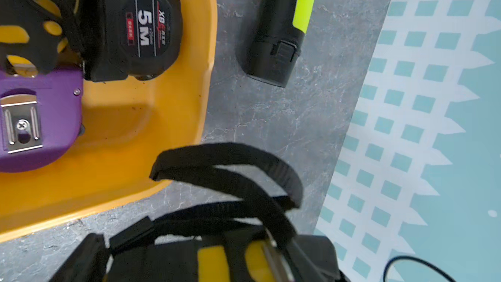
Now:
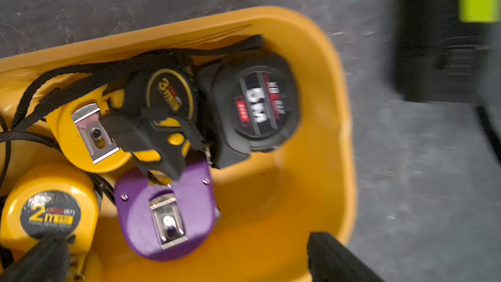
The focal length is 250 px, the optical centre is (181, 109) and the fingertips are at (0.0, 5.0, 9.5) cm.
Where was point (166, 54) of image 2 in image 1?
out of view
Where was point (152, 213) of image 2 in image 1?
[1, 111]
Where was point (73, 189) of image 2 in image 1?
out of view
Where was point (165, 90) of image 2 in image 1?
out of view
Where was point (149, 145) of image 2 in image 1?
[18, 19]
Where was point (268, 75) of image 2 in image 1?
[159, 3]
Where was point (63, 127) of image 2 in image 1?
out of view
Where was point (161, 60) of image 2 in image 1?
out of view
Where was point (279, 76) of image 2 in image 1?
[169, 9]
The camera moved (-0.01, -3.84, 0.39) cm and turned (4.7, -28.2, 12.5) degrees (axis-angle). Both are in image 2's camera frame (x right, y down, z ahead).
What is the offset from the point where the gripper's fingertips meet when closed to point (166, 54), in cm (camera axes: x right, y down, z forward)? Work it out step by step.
In image 1: out of view, so can't triangulate
Depth by eye ≈ 15.0 cm
Right of the camera ≈ -0.9 cm
Down from the camera ≈ -3.1 cm
From the fingertips = (right, down, depth) − fingertips = (-0.9, -3.1, 15.0) − (0.0, 5.0, 9.5) = (-0.9, -8.1, 5.5) cm
Between the fingers? no
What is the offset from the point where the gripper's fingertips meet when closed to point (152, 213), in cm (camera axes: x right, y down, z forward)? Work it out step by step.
In image 1: (1, 111)
Lens distortion: small, but non-square pixels can throw off triangulation
Depth by eye ≈ 17.4 cm
Right of the camera ≈ -2.0 cm
Down from the camera ≈ 6.7 cm
From the fingertips = (right, down, depth) − fingertips = (-2.0, 6.7, 17.4) − (0.0, 5.0, 9.5) = (-2.0, 1.7, 7.9) cm
Between the fingers? no
